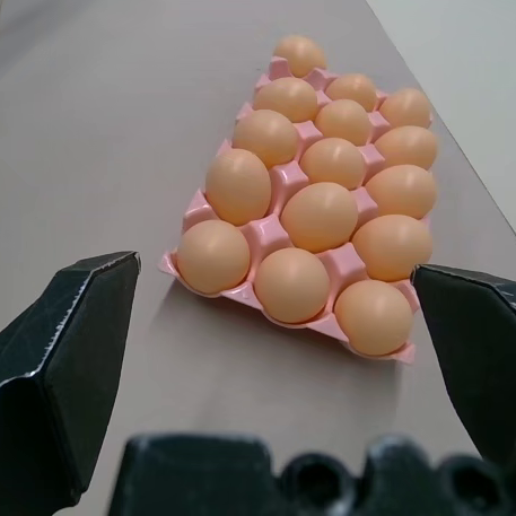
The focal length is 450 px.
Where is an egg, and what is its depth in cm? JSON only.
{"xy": [293, 279], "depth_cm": 21.7}
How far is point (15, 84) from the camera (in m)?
0.334
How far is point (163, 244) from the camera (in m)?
0.268
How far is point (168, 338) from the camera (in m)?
0.229
